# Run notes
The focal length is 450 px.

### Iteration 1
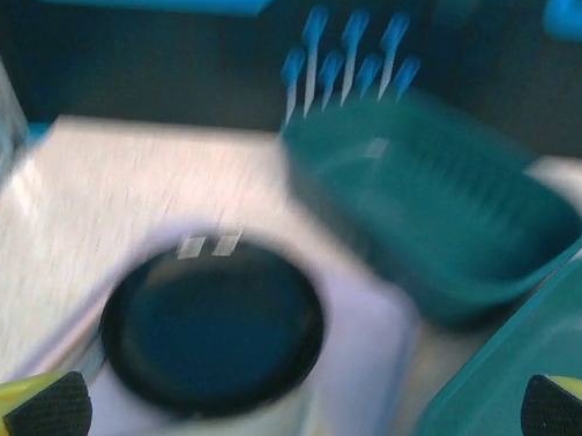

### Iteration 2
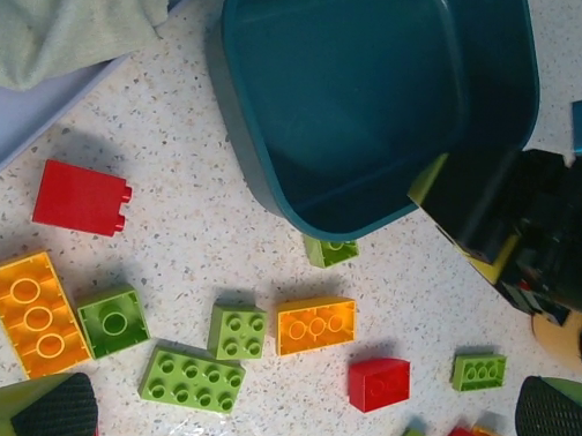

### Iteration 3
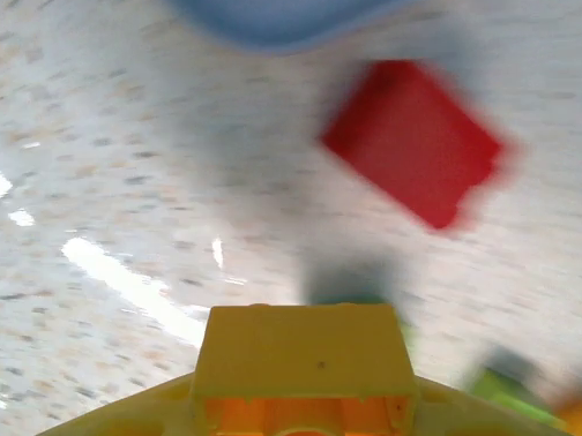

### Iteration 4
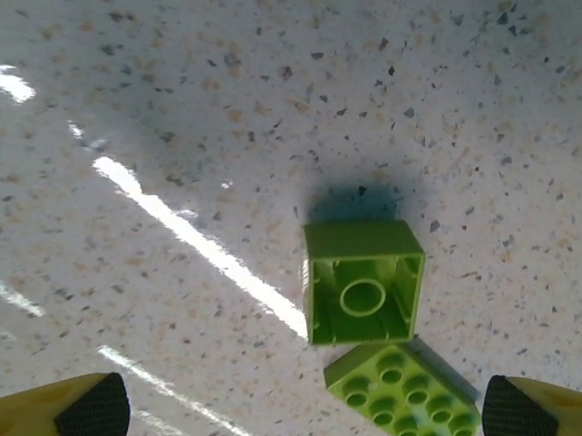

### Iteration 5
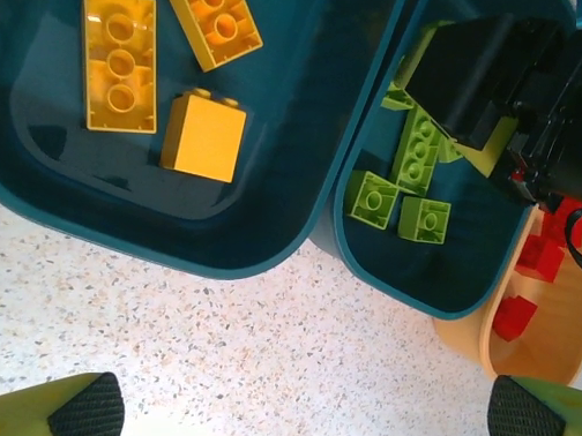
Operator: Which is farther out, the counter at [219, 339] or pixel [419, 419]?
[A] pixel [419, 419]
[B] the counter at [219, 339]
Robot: [A] pixel [419, 419]
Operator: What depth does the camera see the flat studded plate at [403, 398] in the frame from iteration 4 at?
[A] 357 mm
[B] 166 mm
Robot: [B] 166 mm
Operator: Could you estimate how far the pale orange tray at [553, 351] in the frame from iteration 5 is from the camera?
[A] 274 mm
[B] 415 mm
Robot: [B] 415 mm
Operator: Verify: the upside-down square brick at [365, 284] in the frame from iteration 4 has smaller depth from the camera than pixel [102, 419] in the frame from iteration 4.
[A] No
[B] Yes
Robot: [A] No
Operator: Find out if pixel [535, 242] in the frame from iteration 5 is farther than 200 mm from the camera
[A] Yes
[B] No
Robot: [A] Yes
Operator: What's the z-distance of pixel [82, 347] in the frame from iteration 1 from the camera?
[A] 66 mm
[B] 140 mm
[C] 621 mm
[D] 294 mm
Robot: [D] 294 mm
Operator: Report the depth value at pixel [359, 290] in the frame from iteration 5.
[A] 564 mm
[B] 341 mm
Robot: [B] 341 mm
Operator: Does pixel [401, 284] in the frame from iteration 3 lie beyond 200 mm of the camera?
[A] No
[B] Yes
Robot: [A] No
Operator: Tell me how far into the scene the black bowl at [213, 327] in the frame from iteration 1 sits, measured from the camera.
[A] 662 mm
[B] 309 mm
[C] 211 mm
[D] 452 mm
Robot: [B] 309 mm
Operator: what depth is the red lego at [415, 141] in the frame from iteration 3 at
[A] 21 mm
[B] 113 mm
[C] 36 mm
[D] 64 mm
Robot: [B] 113 mm
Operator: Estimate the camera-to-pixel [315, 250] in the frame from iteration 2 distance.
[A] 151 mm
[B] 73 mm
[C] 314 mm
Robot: [C] 314 mm
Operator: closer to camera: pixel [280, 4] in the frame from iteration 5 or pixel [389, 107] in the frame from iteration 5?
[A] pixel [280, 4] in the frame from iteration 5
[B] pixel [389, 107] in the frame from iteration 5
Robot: [A] pixel [280, 4] in the frame from iteration 5
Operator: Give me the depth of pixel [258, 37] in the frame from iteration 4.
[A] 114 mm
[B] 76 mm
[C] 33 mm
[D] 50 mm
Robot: [A] 114 mm
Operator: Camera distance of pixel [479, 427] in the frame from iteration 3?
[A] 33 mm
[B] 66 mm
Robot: [B] 66 mm
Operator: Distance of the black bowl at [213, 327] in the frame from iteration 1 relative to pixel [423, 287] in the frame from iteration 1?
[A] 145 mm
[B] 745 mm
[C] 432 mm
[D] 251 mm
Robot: [A] 145 mm
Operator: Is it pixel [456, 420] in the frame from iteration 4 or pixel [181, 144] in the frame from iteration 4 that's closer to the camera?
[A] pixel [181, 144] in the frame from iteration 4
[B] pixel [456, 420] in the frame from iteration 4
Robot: [A] pixel [181, 144] in the frame from iteration 4
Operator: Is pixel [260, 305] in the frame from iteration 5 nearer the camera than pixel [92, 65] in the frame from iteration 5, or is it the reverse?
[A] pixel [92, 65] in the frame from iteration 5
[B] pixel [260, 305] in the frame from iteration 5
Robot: [A] pixel [92, 65] in the frame from iteration 5
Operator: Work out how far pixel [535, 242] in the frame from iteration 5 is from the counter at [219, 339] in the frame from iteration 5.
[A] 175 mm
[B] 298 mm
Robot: [B] 298 mm
